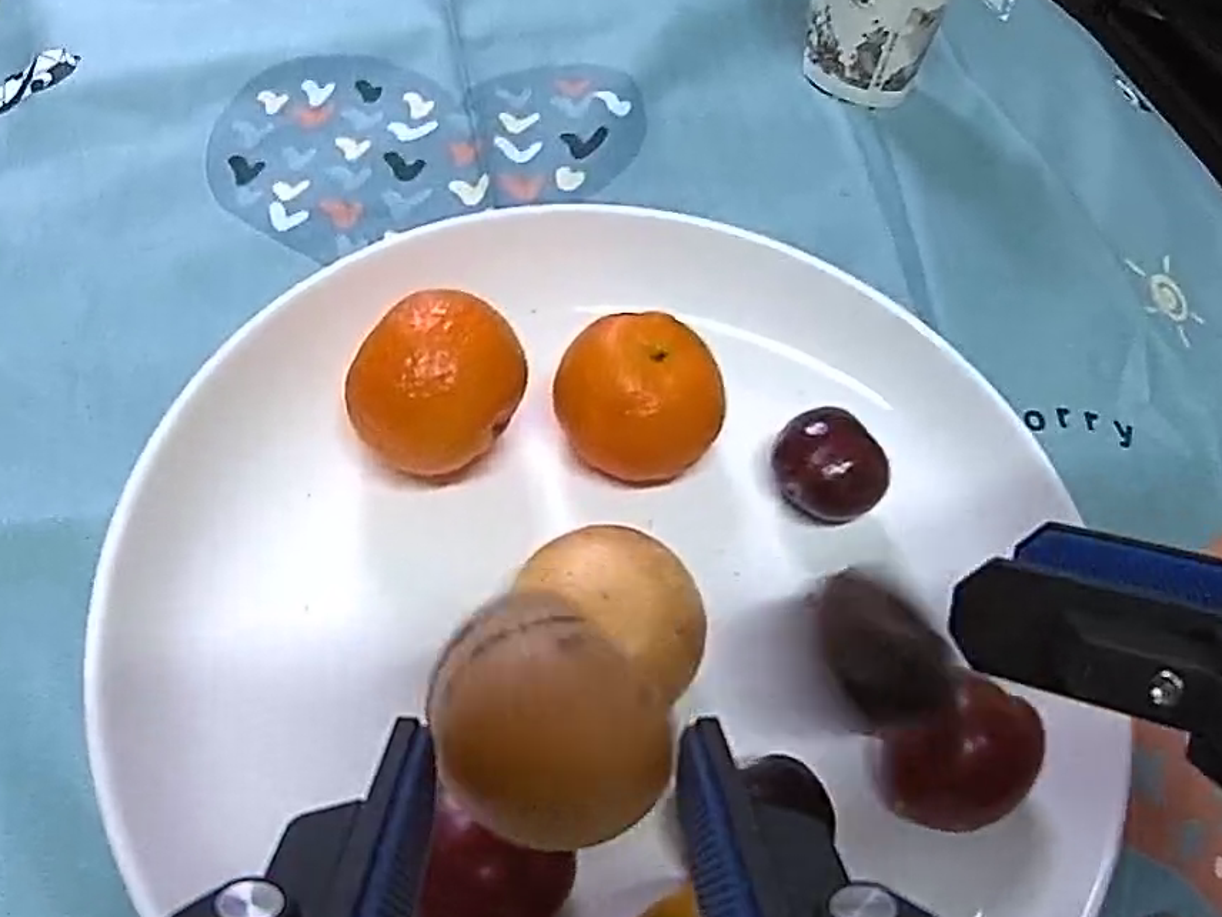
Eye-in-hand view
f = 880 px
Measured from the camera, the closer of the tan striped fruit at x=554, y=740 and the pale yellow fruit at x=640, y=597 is the tan striped fruit.
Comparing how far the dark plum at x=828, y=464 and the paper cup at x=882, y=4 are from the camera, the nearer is the dark plum.
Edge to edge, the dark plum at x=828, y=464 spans 1.3 inches.
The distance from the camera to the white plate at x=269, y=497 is 8.3 inches.
